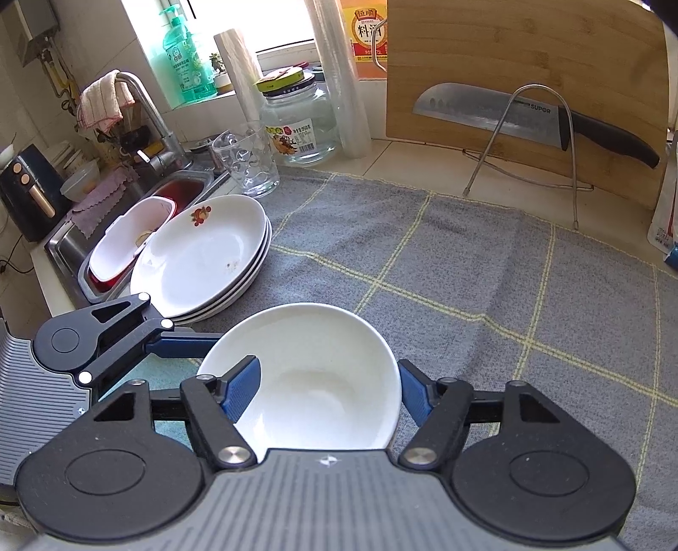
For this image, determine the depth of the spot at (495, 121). 27.4 cm
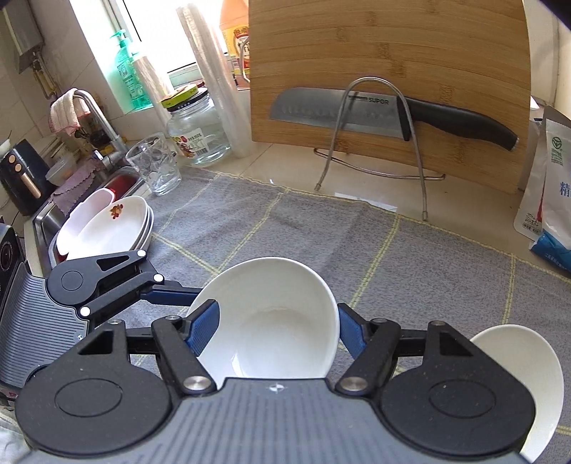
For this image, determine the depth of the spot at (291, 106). 30.3 cm
